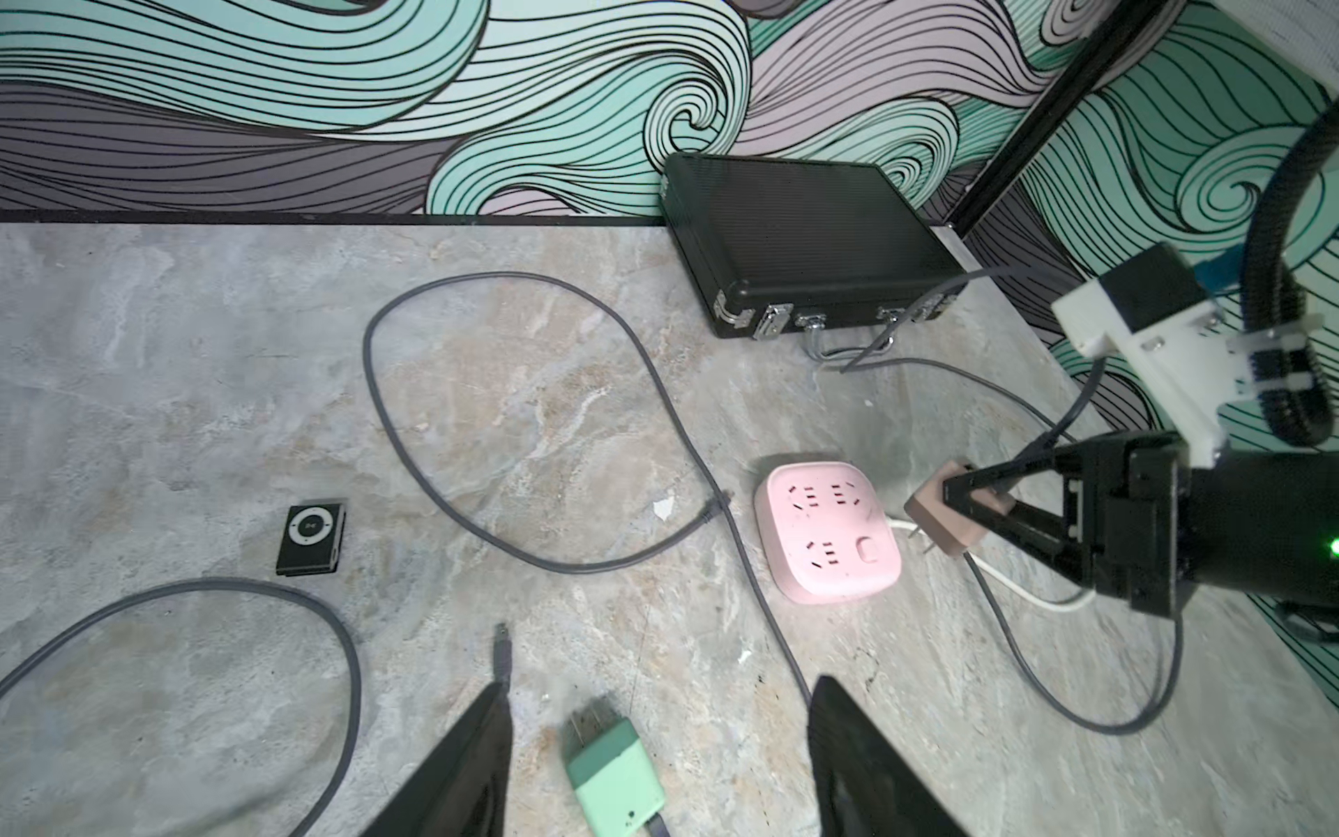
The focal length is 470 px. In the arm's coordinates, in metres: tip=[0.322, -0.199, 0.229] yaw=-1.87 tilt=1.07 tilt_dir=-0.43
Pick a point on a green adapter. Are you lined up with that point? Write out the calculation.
Green adapter: at (621, 794)
Where the gripper would land if it went straight down: (578, 737)
Error right in the image ~ 0.023 m
Error up in the image ~ -0.025 m
Image right, in the arm's axes = (cos(yaw), sin(yaw)) = (cos(-1.87), sin(-1.87)) = (-0.295, -0.956)
Image up, in the arm's axes = (-sin(yaw), cos(yaw)) = (0.956, -0.295)
Move = error right * image right + error up * image up = 0.023 * (-0.295, -0.956) + (-0.025) * (0.956, -0.295) = (-0.031, -0.015) m
Goal = tip + move = (0.322, -0.199) + (-0.031, -0.015) = (0.291, -0.214) m
Length of the move = sqrt((-0.031)**2 + (-0.015)**2) = 0.034 m
Lined up (within 0.02 m)? 0.034 >= 0.02, so no
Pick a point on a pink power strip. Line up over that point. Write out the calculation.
Pink power strip: at (834, 559)
Where the gripper would land if it went straight down: (578, 737)
Error right in the image ~ 0.171 m
Error up in the image ~ 0.101 m
Image right, in the arm's axes = (cos(yaw), sin(yaw)) = (cos(-1.87), sin(-1.87)) = (-0.295, -0.956)
Image up, in the arm's axes = (-sin(yaw), cos(yaw)) = (0.956, -0.295)
Move = error right * image right + error up * image up = 0.171 * (-0.295, -0.956) + 0.101 * (0.956, -0.295) = (0.046, -0.193) m
Goal = tip + move = (0.322, -0.199) + (0.046, -0.193) = (0.368, -0.392) m
Length of the move = sqrt(0.046**2 + (-0.193)**2) = 0.198 m
Lined up already (within 0.02 m)? 0.198 >= 0.02, so no
